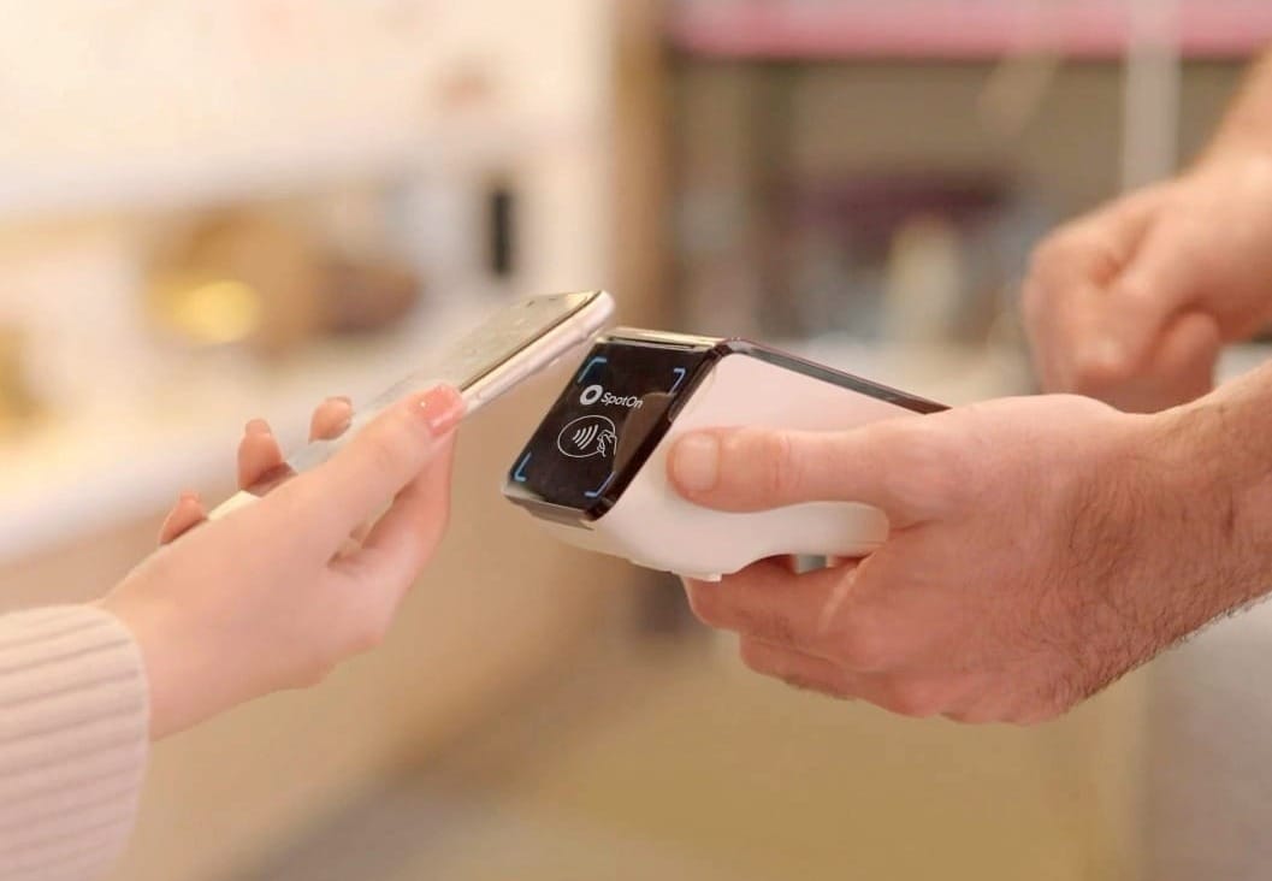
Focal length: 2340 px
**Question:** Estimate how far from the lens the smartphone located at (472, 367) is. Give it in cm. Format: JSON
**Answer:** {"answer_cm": 65.5}

